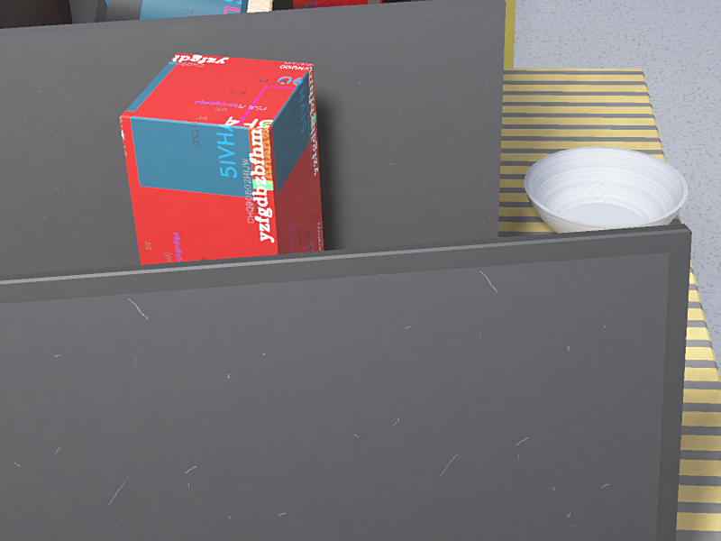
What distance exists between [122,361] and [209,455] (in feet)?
0.18

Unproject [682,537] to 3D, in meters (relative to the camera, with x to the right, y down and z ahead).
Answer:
(0.167, 0.138, 0.668)

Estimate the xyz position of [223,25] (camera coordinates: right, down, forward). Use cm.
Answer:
(-7.4, -13.2, 69.4)

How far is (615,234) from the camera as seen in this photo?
515 mm

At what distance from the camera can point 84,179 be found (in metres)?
0.74

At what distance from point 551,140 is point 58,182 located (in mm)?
447

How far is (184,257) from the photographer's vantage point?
65.6 centimetres

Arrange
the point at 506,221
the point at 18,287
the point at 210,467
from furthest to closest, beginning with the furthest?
1. the point at 506,221
2. the point at 210,467
3. the point at 18,287

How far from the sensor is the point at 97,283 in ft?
1.65

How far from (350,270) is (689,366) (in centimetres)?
35.0

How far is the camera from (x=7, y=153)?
0.72 m

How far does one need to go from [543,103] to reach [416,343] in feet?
2.00

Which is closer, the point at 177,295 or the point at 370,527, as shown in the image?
the point at 177,295

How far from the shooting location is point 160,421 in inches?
20.77

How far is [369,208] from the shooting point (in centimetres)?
76.6

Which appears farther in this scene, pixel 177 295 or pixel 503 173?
pixel 503 173

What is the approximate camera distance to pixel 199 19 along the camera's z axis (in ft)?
2.29
